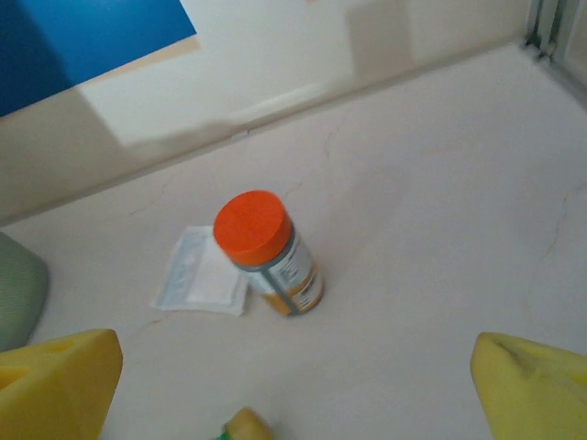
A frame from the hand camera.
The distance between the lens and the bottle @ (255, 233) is 9.1 inches.
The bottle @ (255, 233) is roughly 1.8 inches across.
